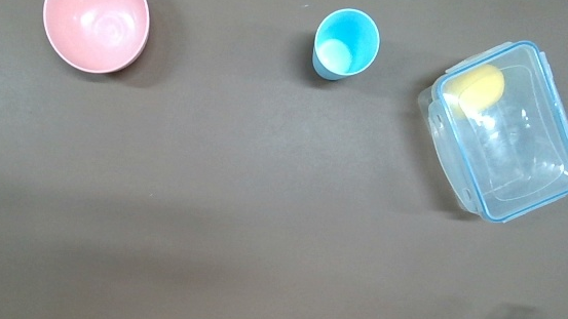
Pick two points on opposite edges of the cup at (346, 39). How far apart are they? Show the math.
Real size: about 8.6 cm
Opposite edges: (346, 8), (346, 76)
Size in the image = 76 - 8 = 68 px
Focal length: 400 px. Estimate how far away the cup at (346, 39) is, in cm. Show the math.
Depth = focal length * real size / size in the image = 400 * 8.6 / 68 = 50.6 cm
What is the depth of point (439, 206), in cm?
57.7
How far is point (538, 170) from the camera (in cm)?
51.8
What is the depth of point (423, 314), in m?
0.600
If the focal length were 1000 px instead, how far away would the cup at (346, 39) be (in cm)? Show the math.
Depth = focal length * real size / size in the image = 1000 * 8.6 / 68 = 126.5 cm
